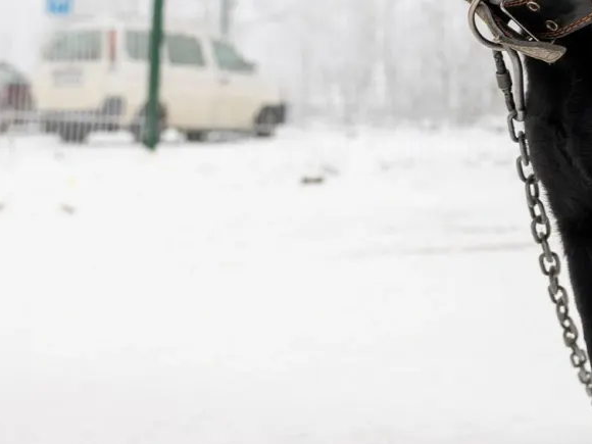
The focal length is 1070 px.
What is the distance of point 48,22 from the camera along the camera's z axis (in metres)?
12.4

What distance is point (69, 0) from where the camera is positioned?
1245cm

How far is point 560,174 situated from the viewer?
194 centimetres

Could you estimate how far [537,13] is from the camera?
6.00 feet

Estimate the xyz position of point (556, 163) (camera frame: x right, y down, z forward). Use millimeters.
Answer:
(475, -102, 1928)

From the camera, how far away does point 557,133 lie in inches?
73.5

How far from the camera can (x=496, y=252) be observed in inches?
243

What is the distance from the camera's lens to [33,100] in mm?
11964

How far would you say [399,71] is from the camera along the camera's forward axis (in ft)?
33.0

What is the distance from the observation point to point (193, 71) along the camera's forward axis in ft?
38.0
